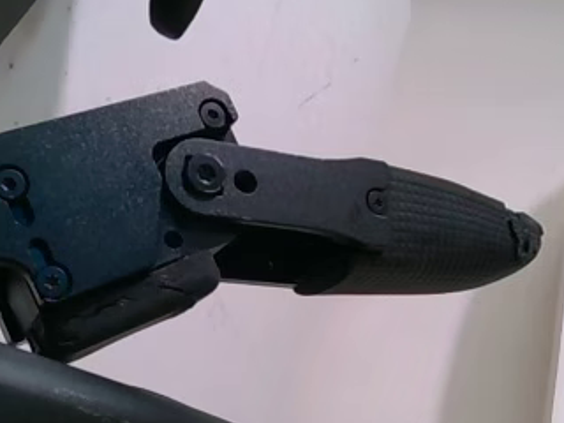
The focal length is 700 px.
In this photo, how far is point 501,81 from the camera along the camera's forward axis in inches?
51.81

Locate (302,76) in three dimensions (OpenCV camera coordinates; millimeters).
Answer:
(18, -120, 640)

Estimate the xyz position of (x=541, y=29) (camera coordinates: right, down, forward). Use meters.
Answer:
(0.493, -0.344, 1.368)

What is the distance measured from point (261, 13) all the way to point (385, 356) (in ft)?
2.19

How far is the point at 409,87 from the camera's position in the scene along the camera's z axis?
4.513 ft

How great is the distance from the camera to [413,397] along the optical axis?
1015 mm

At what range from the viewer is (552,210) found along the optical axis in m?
1.13

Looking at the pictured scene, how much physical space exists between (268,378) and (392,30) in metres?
0.50

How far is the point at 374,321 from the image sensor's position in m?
1.10

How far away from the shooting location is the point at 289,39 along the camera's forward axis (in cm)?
60.1

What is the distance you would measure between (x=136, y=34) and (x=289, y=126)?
256 mm

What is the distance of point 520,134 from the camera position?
48.61 inches

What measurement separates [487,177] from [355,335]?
0.36m

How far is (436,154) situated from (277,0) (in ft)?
2.46

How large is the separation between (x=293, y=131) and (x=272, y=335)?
7.48 inches

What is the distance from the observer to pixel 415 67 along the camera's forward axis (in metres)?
1.40

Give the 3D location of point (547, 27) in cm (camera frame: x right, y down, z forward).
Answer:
(50.3, -34.7, 136.8)

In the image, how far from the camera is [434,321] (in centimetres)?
107.9
